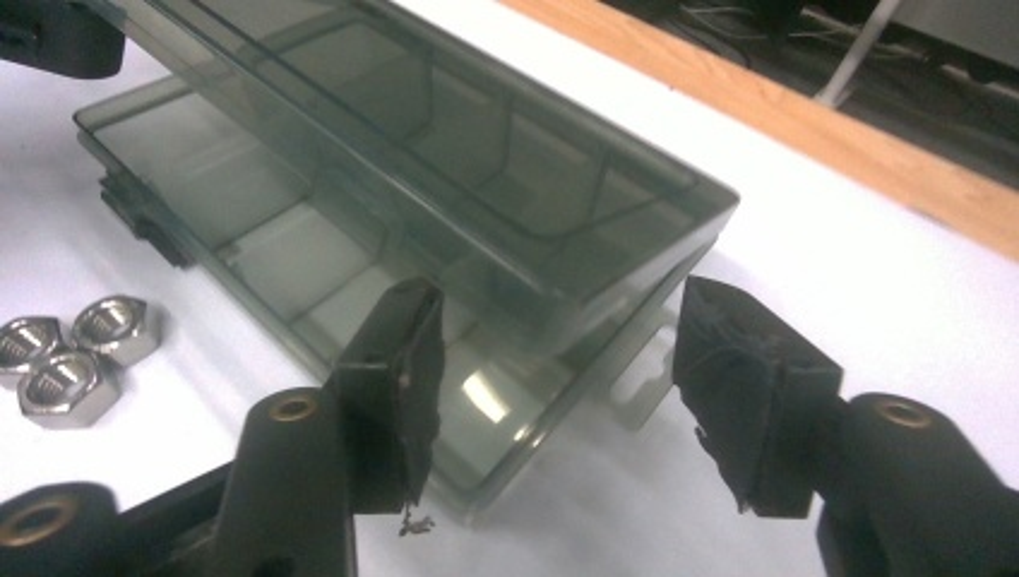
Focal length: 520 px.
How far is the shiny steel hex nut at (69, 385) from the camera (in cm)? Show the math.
Physical size ≈ 2.3 cm
Opposite edges: (69, 352), (69, 426)
Size in the image = 426 - 352 = 74 px
Depth = focal length · physical size / size in the image = 520 · 2.3 / 74 = 16.2 cm
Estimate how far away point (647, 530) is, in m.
0.15
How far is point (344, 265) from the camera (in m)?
0.20
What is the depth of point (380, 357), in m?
0.07
